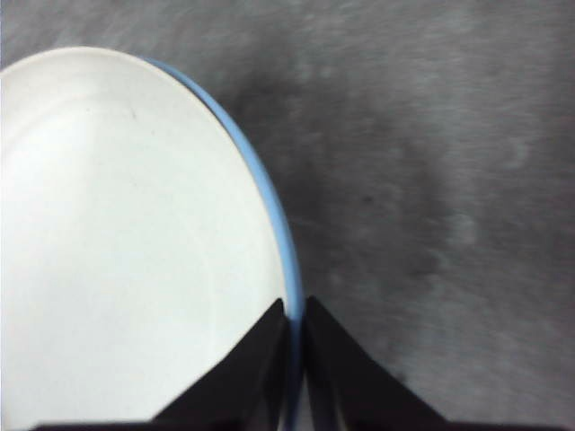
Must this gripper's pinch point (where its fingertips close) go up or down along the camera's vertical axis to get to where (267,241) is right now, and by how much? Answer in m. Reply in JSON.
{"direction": "up", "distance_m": 0.021}

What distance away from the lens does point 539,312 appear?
17.2 cm

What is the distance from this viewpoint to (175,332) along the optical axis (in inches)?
5.79

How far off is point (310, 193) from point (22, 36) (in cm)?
33.9

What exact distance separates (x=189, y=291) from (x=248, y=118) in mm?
140

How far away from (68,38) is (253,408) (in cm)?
37.8

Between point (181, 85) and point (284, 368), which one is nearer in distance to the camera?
point (284, 368)

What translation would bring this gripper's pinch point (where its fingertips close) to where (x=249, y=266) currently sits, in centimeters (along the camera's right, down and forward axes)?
(-1.6, -1.2, 1.1)

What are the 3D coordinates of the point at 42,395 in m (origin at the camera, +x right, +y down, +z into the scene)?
(-0.106, 0.076, 0.170)

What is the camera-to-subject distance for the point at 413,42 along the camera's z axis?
0.732 feet

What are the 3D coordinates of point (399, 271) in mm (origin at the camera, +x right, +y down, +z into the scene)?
(51, 28, 197)

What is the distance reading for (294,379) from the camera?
0.102m

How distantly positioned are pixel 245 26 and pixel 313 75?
0.068 meters

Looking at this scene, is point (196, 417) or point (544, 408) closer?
point (196, 417)

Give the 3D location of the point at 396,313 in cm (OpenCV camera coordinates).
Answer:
(4.8, 4.7, 19.3)

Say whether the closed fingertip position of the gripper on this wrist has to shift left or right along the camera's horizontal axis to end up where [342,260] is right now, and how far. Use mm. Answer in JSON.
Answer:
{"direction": "right", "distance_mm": 24}

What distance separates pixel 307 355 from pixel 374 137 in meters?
0.142

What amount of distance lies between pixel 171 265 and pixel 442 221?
4.97 inches

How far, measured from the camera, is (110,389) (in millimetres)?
157

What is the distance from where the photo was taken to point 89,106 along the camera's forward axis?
0.160 metres

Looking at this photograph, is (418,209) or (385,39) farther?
(385,39)

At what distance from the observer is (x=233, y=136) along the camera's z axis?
0.125m

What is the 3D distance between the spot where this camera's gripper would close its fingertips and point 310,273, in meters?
0.090

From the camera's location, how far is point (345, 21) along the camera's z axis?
243mm

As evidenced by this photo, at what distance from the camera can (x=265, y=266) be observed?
0.131 meters

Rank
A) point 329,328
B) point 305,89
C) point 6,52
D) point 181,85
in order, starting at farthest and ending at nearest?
point 6,52 → point 305,89 → point 181,85 → point 329,328

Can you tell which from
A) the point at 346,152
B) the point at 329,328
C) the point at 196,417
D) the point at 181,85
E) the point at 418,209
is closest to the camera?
the point at 196,417
